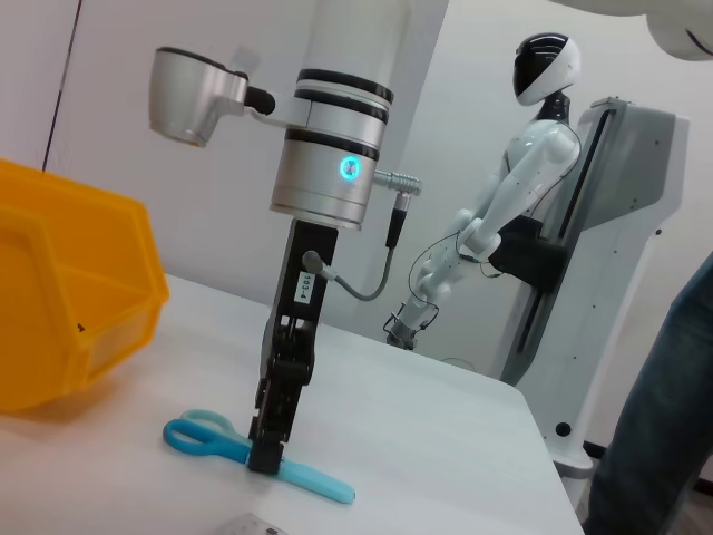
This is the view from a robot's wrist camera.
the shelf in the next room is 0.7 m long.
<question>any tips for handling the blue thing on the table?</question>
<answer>keep it closed and grip it firmly around the middle so it doesn't swing open.</answer>
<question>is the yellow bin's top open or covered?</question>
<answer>open</answer>
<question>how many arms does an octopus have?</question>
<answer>an octopus has eight arms.</answer>
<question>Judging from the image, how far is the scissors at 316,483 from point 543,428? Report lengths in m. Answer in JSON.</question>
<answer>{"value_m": 1.77}</answer>
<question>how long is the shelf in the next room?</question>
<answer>the shelf in the next room is 0.7 m long.</answer>
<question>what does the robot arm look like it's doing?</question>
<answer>picking up scissors</answer>
